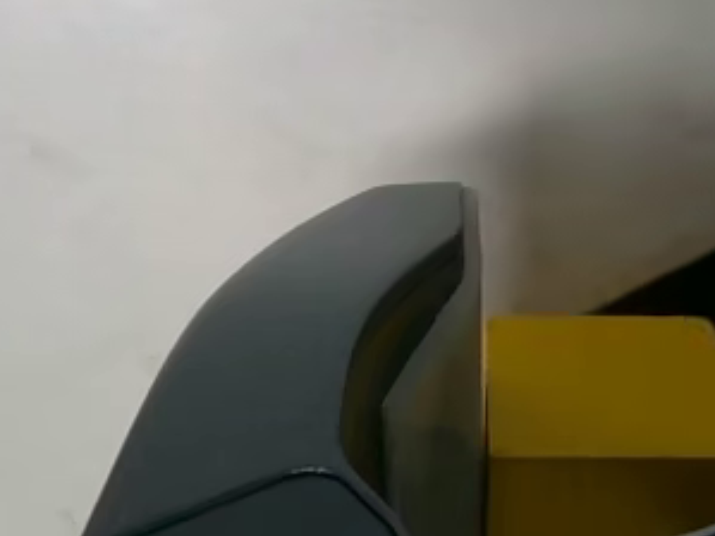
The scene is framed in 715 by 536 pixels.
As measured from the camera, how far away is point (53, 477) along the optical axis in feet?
0.754

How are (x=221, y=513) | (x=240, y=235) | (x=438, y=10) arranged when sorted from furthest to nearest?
(x=240, y=235) > (x=438, y=10) > (x=221, y=513)

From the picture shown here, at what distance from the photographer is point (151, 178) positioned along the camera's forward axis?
0.192 metres

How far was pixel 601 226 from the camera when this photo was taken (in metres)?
0.184

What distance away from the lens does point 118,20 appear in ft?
0.585

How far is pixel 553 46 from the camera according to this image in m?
0.170

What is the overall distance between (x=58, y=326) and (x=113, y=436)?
0.099ft

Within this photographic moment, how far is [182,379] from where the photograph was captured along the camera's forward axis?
90 millimetres

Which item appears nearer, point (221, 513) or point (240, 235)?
point (221, 513)

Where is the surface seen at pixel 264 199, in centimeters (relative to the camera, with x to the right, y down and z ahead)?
(-1.8, -1.3, 19.1)

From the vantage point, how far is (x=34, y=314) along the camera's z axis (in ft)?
0.687

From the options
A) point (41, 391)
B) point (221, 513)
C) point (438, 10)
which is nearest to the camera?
point (221, 513)

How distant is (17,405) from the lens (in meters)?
0.221

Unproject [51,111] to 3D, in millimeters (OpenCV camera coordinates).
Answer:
(-59, -30, 188)

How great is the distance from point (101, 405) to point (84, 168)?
0.189ft

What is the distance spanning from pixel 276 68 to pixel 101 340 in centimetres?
7.5

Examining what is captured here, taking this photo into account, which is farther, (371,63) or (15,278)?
(15,278)

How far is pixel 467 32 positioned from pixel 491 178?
29 mm

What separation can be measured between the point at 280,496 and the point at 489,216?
4.70 inches

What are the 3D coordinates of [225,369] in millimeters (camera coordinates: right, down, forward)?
(-12, 10, 90)

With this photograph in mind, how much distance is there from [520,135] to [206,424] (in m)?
0.112

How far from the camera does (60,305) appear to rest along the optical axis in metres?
0.208

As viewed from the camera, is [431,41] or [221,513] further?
[431,41]
